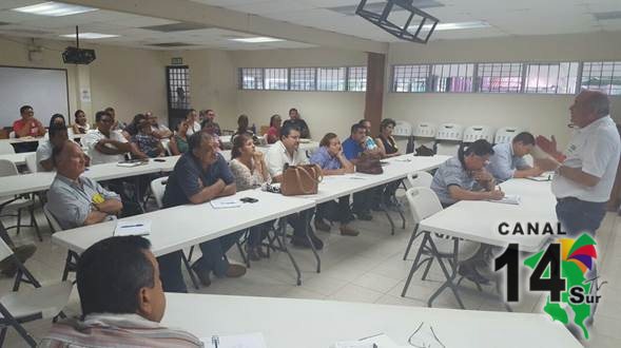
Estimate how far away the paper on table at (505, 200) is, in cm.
364.4
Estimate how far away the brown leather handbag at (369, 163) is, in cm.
477.3
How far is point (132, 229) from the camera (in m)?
2.637
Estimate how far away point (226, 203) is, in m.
3.283
